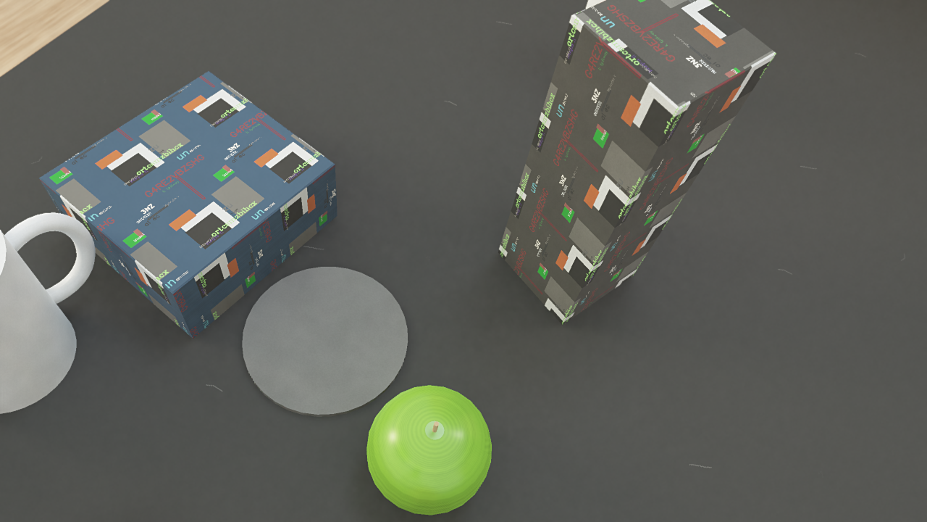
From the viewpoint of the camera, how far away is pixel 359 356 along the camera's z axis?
0.451 m

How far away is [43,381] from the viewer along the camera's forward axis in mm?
408

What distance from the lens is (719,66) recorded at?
327mm

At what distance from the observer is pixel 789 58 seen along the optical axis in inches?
26.38

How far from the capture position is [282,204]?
1.438 ft

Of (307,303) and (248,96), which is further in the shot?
(248,96)

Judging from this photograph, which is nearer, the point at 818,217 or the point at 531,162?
the point at 531,162

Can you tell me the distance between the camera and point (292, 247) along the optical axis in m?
0.483

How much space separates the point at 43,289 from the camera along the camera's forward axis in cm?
39.7

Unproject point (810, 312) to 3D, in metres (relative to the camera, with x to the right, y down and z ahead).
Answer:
(0.255, 0.037, 0.519)

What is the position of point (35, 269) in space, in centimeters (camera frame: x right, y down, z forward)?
(-27.8, 0.5, 45.9)

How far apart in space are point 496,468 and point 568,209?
16.2 cm

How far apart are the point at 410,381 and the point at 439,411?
0.253 feet

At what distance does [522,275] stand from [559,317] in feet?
0.130

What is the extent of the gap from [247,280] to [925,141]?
0.592m

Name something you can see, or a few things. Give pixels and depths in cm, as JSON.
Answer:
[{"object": "coaster", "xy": [324, 341], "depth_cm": 45.4}, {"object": "mug", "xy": [36, 313], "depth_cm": 38.1}]

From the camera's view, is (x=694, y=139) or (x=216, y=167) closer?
(x=694, y=139)

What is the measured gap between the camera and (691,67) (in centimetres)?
32.4
